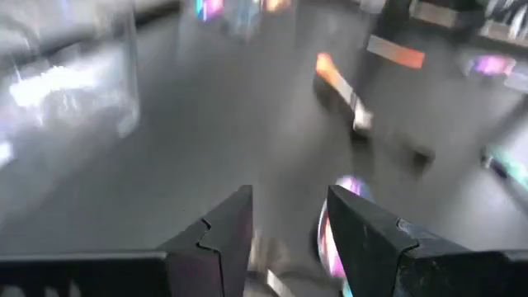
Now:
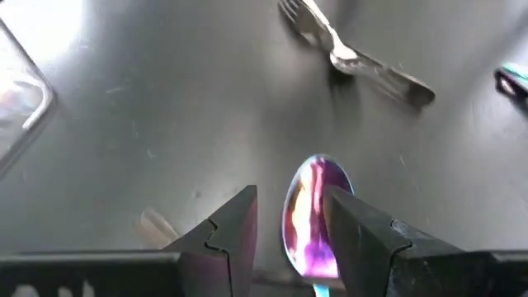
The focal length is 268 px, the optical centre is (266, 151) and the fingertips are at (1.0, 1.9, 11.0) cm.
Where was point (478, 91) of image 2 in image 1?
[471, 167]
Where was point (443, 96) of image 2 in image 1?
[441, 165]
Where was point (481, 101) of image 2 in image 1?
[472, 176]
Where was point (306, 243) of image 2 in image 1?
[334, 258]
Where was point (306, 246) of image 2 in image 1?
[334, 259]
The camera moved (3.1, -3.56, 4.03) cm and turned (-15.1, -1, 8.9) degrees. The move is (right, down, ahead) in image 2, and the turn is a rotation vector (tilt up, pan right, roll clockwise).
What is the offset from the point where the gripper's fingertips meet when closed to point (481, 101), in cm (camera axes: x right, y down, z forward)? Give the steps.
Match in image 1: (472, 176)
Lens distortion: small
Corrected for the turn = (472, 176) rotated by (15.1, 1, -8.9) degrees = (481, 71)
Parallax in y = 71 - 101 = -30 px
Pixels from centre = 71 - 151 = -80 px
Depth = (focal length * move down - pixels from centre * move ahead) / parallax = (268 * (-3.56) - (-80) * 4.03) / (-30) = (-954.08 - (-322.4)) / (-30) = -631.68 / (-30) = 21.1 cm
Right of the camera ≈ 17.1 cm
Down from the camera ≈ -4.0 cm
Offset = (right, down, depth) - fingertips = (17.1, -4.0, 21.1) - (1.0, 1.9, 11.0) = (16.1, -5.9, 10.1) cm
Between the fingers? no
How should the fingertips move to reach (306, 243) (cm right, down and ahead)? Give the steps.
Match in image 1: (334, 258)
Lens distortion: small
Corrected for the turn = (334, 258) rotated by (15.1, 1, -8.9) degrees = (344, 172)
Parallax in y = 172 - 243 = -71 px
Pixels from centre = 172 - 151 = 21 px
Depth = (focal length * move down - pixels from centre * move ahead) / parallax = (268 * (-3.56) - 21 * 4.03) / (-71) = (-954.08 - 84.63) / (-71) = -1038.71 / (-71) = 14.6 cm
Right of the camera = (x - centre x) * depth / focal length = (306 - 266) * 14.6 / 268 = 2.2 cm
Down from the camera = (y - centre y) * depth / focal length = (243 - 151) * 14.6 / 268 = 5.0 cm
Offset = (right, down, depth) - fingertips = (2.2, 5.0, 14.6) - (1.0, 1.9, 11.0) = (1.2, 3.1, 3.6) cm
Between the fingers? no
